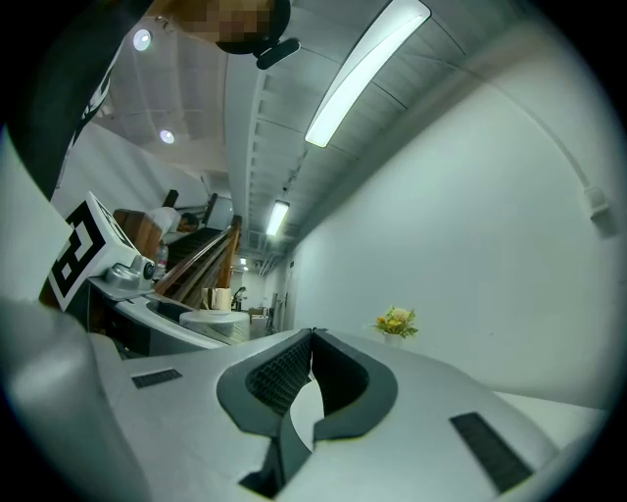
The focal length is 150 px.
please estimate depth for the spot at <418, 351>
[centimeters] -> 54.9 cm
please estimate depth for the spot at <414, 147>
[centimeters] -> 76.9 cm
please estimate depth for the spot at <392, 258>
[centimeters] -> 86.8 cm
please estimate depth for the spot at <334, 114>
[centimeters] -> 76.4 cm
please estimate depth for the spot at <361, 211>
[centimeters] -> 127.6 cm
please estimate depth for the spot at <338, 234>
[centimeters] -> 159.9 cm
